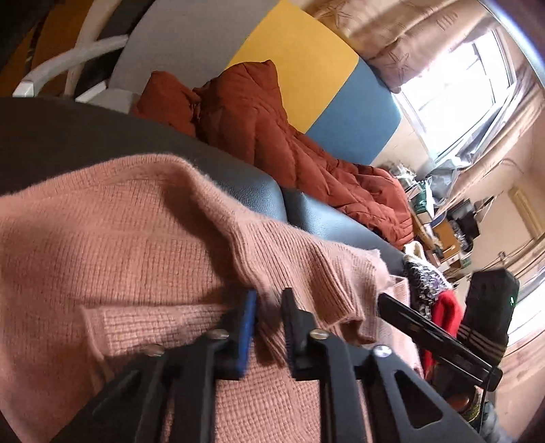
1. Say the depth of the pink knitted sweater at pixel (112, 239). Answer in a sentence.
Relative to the camera, the pink knitted sweater at pixel (112, 239) sits at a depth of 10 cm.
